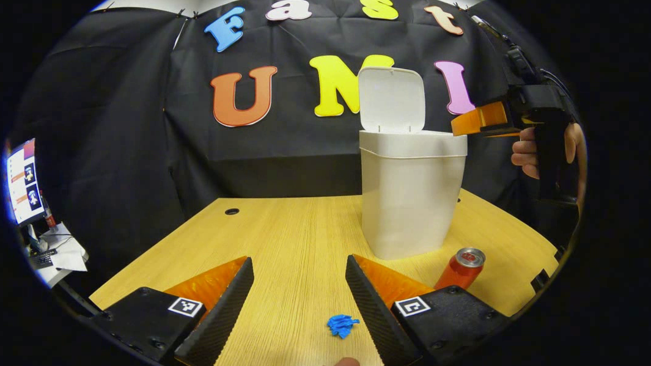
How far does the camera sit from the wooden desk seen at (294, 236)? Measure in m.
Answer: It's 0.479 meters away.
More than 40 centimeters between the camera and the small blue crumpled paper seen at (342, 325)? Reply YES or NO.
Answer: NO
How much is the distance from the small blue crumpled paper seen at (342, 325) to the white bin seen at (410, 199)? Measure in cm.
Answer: Somewhere around 25.5 centimeters.
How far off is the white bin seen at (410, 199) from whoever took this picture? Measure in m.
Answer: Its depth is about 0.320 meters.
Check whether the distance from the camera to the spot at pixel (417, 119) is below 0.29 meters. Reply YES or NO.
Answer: NO
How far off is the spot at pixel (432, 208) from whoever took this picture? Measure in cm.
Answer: 33.0 centimeters or so.
